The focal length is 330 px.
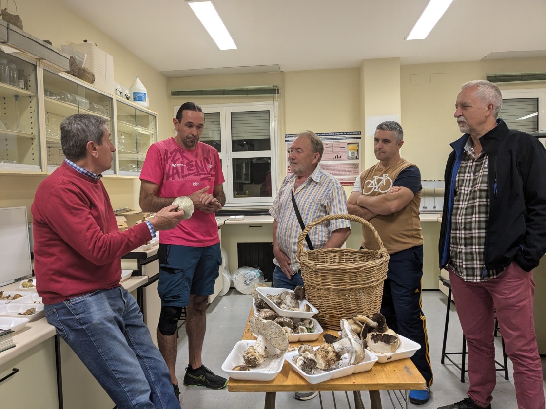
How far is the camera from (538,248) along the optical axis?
145 centimetres

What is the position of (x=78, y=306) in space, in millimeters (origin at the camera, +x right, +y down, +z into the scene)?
(-709, 372, 1211)

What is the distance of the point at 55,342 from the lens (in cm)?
141

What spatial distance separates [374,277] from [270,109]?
3777mm

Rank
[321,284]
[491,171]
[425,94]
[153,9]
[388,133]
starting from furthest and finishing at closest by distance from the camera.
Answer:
[425,94], [153,9], [388,133], [491,171], [321,284]

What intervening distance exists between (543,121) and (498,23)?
67.6 inches

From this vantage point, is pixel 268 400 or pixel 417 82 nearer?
pixel 268 400

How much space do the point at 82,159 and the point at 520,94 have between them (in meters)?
4.96

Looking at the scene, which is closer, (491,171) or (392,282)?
(491,171)

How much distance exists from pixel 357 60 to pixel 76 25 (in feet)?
9.92

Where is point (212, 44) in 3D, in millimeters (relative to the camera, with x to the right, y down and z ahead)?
(-652, -1719, 3570)

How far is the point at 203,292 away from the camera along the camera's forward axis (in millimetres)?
2035

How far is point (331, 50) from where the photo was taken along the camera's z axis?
3.82 metres

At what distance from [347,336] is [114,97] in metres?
2.69

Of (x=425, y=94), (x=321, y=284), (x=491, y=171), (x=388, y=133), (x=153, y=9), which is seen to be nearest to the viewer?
(x=321, y=284)

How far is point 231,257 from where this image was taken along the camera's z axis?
451 cm

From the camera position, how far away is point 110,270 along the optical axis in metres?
1.35

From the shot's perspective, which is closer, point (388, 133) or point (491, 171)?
point (491, 171)

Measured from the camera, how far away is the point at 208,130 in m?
4.70

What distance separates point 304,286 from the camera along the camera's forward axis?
1242mm

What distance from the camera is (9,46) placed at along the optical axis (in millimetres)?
1727

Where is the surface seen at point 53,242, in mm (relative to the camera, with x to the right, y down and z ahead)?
(-784, 135, 1188)

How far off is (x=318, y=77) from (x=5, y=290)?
4.00 meters
